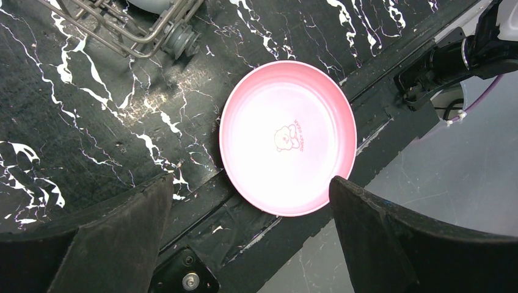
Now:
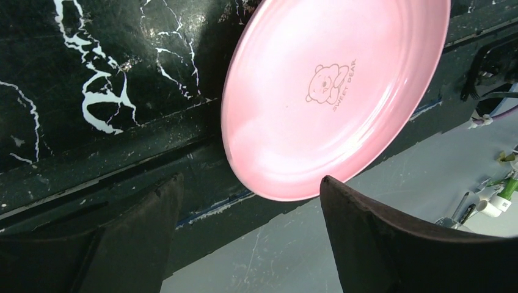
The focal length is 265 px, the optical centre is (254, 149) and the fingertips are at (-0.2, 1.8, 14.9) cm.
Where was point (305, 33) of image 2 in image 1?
[255, 119]
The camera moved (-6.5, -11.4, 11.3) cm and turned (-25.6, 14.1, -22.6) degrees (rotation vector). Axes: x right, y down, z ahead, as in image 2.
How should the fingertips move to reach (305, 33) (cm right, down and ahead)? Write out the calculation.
Match in image 1: (255, 119)
Lens distortion: small
Without the rotation = (255, 119) rotated by (25.6, -14.1, 22.6) degrees = (224, -28)
Shift in x = 224 - 305 = -81 px
Pixels from centre = 224 - 254 = -30 px
Depth = (focal length * move right - pixels from centre * move ahead) / shift = (265 * (-6.5) - (-30) * 11.3) / (-81) = (-1722.5 - (-339)) / (-81) = -1383.5 / (-81) = 17.1 cm
Right of the camera = (x - centre x) * depth / focal length = (305 - 254) * 17.1 / 265 = 3.3 cm
Down from the camera = (y - centre y) * depth / focal length = (33 - 149) * 17.1 / 265 = -7.5 cm
Offset = (right, down, depth) - fingertips = (3.3, -7.5, 17.1) - (-0.2, 1.8, 14.9) = (3.5, -9.3, 2.2) cm
Between the fingers? no
